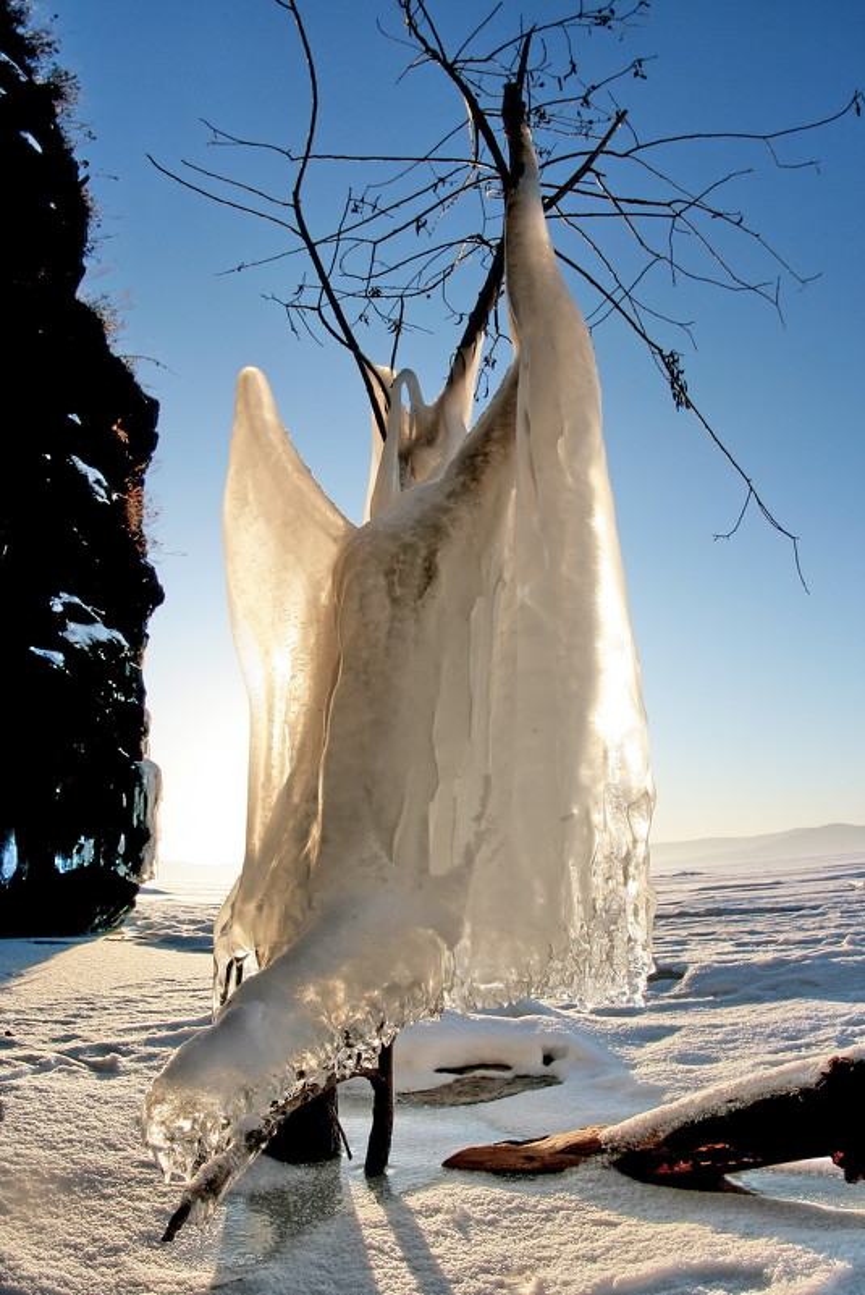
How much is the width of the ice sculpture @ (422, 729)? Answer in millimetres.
About 784 millimetres.
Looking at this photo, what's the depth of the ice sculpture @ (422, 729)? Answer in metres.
About 1.899 metres from the camera.
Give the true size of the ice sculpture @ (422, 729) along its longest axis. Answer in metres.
Best guess, 2.050 metres.
